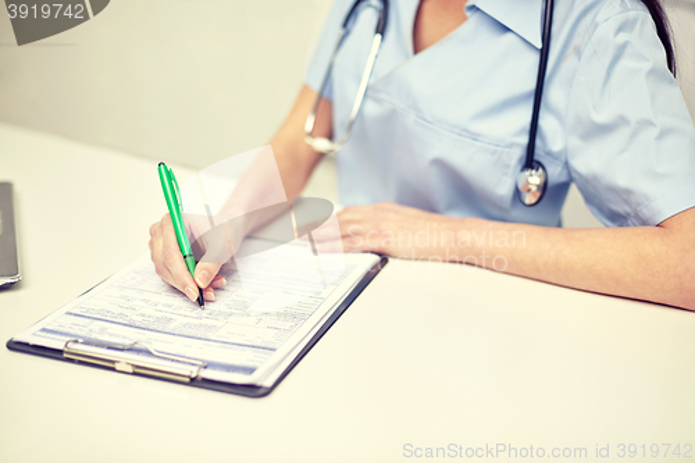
Guess the length of the clipboard. (in m) Just the number.

0.312

Depth reading at the prescription form? (in m) Just the number.

0.618

Which has more distance from the camera: the green pen or the clipboard?

green pen

